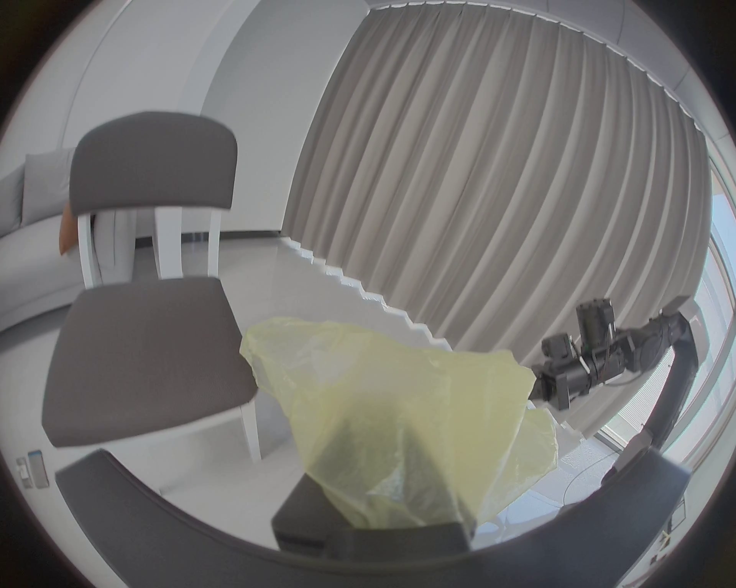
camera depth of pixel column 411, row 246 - 1.34 m
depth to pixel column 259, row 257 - 1.54 m
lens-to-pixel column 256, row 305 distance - 1.05 m
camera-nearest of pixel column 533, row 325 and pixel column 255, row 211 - Pixel column 533, row 325
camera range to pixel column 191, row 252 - 1.20 m
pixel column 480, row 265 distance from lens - 1.12 m
